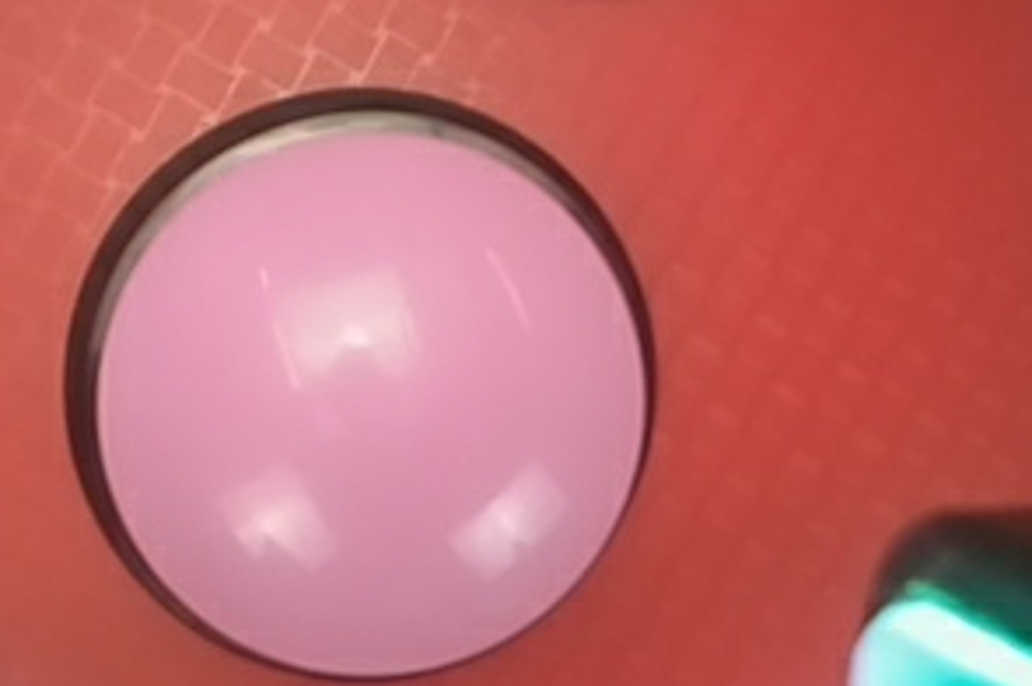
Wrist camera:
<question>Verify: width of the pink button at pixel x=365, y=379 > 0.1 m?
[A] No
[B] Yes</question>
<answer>[A]</answer>
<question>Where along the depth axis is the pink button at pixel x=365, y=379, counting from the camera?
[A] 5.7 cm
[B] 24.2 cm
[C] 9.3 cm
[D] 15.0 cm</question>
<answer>[D]</answer>
